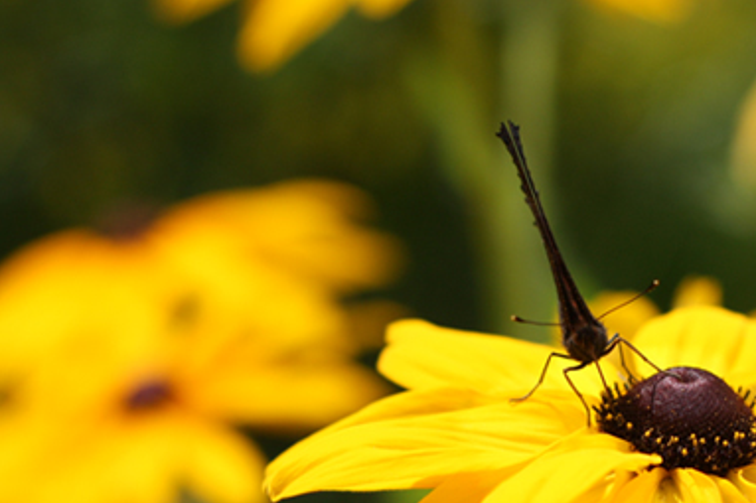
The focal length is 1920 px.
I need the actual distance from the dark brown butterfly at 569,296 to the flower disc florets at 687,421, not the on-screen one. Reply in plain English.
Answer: As the crow flies, the dark brown butterfly at 569,296 to the flower disc florets at 687,421 is 0.7 inches.
